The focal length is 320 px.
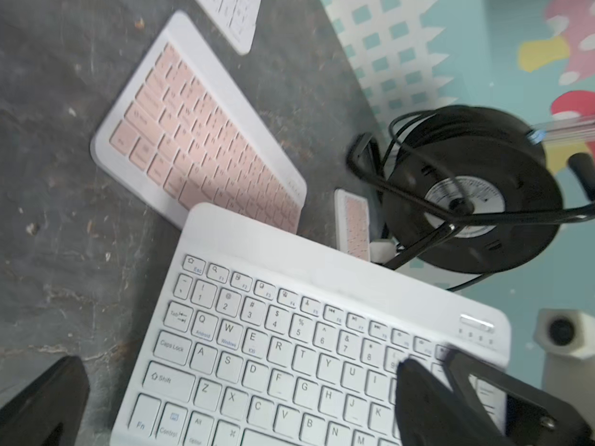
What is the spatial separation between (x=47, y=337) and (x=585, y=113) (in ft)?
3.22

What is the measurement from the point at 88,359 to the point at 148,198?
0.326 feet

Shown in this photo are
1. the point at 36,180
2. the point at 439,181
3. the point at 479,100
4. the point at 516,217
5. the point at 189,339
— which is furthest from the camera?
the point at 479,100

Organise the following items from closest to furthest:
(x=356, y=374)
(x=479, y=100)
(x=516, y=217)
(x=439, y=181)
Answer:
(x=356, y=374) → (x=516, y=217) → (x=439, y=181) → (x=479, y=100)

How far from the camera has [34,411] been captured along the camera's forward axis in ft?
0.23

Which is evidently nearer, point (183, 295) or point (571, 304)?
point (183, 295)

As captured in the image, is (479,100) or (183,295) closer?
(183,295)

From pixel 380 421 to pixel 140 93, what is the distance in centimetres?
26.2

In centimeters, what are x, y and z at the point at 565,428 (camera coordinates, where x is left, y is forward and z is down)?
(-16.3, 24.9, 11.9)

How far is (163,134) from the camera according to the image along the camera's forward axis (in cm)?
22.4

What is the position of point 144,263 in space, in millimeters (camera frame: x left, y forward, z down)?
(107, 210, 26)

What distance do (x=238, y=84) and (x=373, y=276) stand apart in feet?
0.70

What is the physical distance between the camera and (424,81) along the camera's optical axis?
72.2 cm

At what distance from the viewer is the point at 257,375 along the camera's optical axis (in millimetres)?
209

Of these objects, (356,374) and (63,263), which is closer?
(63,263)

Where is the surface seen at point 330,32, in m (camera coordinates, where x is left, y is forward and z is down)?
(-0.055, 0.554, -0.312)

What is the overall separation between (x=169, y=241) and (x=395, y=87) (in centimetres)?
66.4

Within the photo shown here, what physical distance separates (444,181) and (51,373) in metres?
0.56

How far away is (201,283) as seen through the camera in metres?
0.21

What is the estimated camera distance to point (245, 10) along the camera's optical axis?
1.066 ft

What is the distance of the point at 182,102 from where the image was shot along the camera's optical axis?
0.793 ft

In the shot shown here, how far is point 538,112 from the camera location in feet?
2.56

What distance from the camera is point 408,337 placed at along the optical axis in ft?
0.82
